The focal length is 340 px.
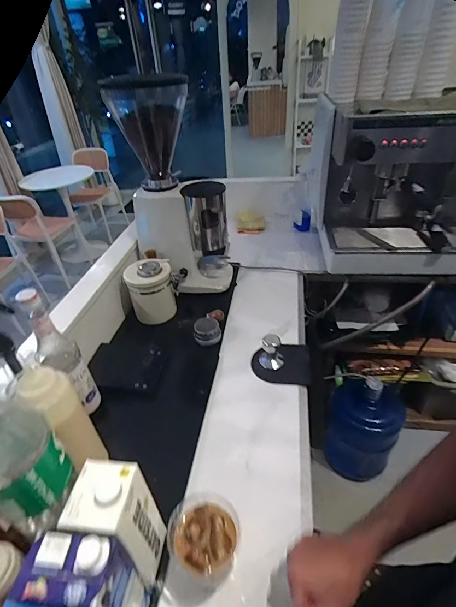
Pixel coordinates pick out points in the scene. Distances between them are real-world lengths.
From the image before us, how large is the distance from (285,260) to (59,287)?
1751mm

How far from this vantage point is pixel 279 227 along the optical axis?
125.6 centimetres

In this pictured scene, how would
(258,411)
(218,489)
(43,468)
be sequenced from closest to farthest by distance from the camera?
(43,468) < (218,489) < (258,411)

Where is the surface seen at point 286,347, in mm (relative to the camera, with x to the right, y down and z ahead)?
(142, 108, 824)

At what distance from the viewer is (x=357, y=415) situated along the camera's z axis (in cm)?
116.9

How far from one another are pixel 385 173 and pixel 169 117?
22.15 inches

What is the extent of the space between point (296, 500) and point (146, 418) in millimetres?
344

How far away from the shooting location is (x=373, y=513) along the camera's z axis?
410 millimetres

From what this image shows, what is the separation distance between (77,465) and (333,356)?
1.051 metres

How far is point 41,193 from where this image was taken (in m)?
2.350

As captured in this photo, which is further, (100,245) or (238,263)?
(100,245)

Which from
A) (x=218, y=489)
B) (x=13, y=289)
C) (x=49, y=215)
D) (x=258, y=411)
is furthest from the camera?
(x=49, y=215)

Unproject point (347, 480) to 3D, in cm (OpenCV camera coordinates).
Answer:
(46.6, 69.0, 132.6)

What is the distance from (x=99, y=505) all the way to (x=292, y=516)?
31.4 cm

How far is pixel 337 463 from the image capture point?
1292 mm

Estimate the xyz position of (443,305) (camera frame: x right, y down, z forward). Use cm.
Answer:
(81.0, 0.7, 128.1)

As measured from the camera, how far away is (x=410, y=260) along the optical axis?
0.966 meters

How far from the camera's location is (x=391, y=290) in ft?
3.814

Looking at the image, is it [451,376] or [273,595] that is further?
[451,376]

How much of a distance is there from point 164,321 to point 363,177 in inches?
26.18

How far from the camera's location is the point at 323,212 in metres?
1.114

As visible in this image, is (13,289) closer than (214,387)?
No

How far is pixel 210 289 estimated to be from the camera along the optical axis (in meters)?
1.005
